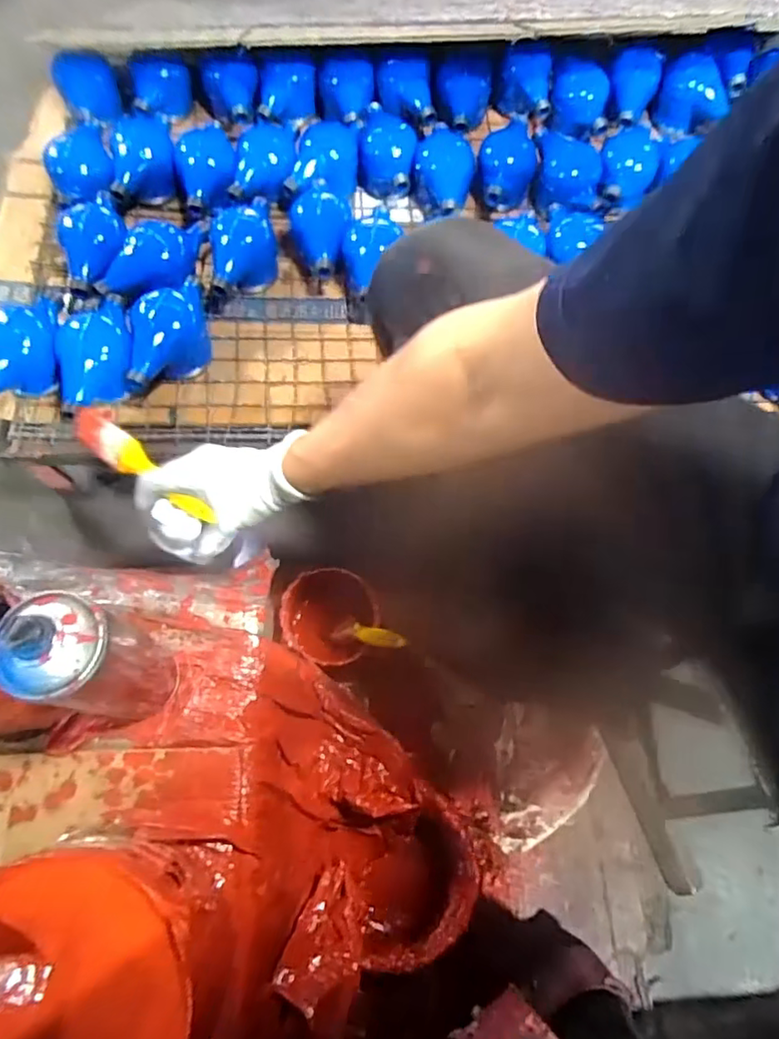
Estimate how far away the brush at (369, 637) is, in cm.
63.0
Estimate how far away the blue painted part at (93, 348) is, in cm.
68.0
